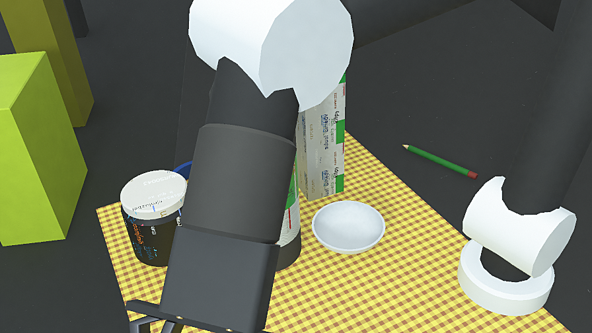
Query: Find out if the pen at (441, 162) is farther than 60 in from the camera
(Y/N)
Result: N
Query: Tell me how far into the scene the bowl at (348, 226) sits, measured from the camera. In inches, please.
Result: 27.7 in or so.
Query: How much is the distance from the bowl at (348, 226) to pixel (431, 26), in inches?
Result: Somewhere around 29.0 in.
